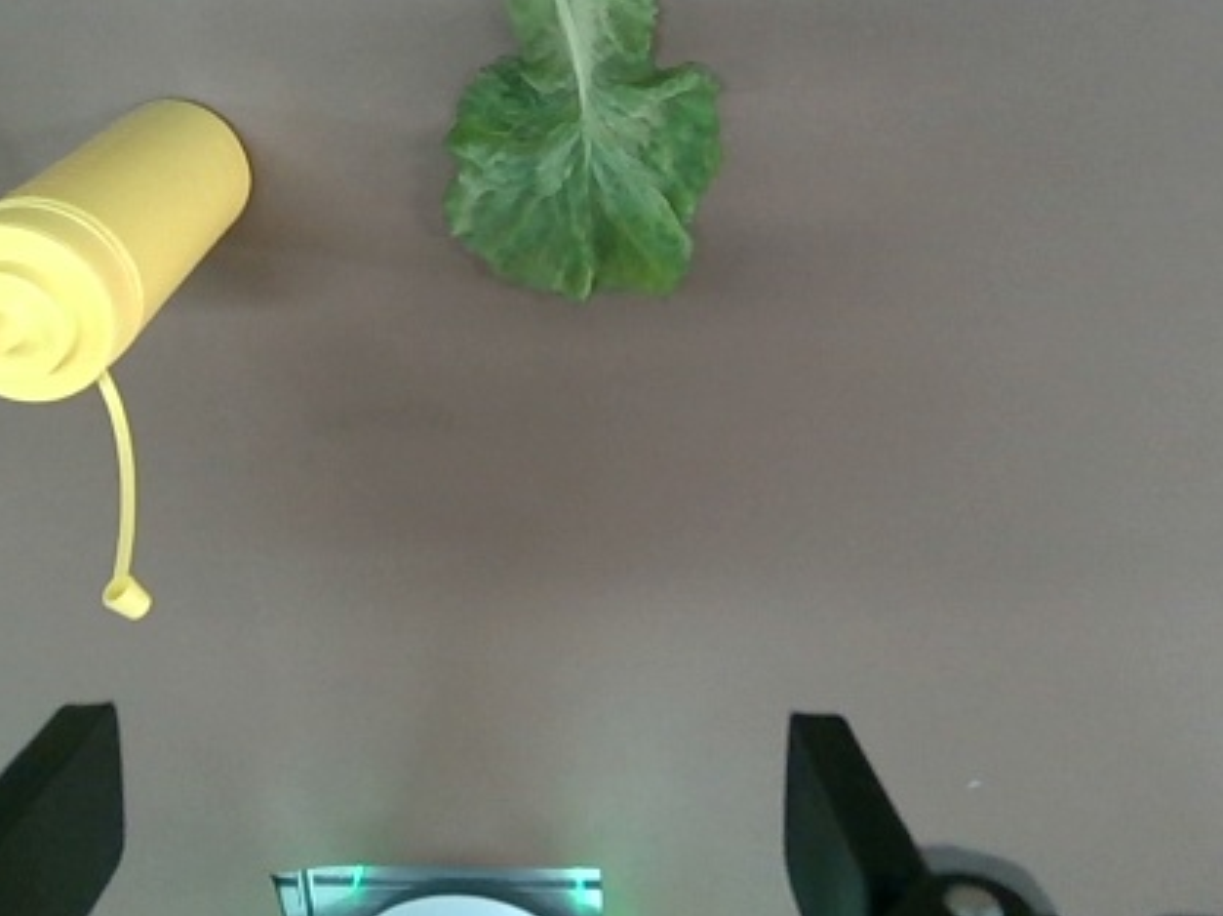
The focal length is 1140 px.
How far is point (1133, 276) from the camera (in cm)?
50.6
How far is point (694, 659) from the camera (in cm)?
60.4
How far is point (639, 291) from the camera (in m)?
0.52
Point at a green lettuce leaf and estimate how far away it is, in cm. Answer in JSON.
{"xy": [586, 150], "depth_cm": 47.6}
